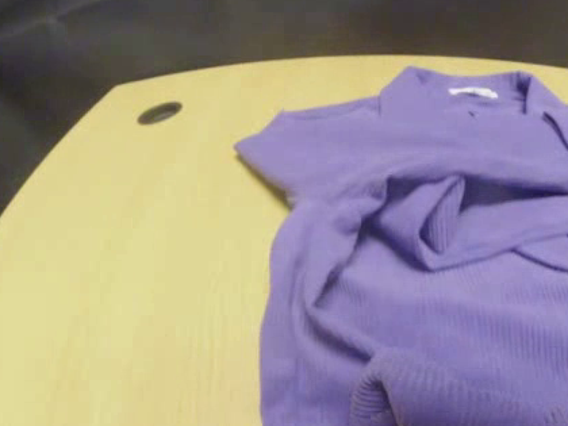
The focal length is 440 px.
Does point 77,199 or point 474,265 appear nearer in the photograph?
point 474,265

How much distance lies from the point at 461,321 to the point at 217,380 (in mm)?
146

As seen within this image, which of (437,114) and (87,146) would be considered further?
(87,146)

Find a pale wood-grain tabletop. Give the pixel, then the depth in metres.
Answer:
(85, 364), 0.258 metres

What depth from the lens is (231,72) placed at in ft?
2.043

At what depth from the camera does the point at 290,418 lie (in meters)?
0.193

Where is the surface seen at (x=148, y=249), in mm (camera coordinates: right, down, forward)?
(-110, 27, 335)

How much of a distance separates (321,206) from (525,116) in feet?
0.818

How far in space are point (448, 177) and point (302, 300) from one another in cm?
13.2

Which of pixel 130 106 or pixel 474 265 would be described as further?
pixel 130 106

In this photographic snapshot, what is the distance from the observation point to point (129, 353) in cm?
25.8

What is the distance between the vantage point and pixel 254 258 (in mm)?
302

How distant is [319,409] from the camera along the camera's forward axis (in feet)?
0.628

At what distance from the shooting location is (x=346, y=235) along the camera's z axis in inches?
10.46

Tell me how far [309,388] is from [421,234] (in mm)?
131

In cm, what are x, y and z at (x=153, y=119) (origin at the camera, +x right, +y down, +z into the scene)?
(-17.6, -13.9, 53.6)

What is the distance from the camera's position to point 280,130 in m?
0.407

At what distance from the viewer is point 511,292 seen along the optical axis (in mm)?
227
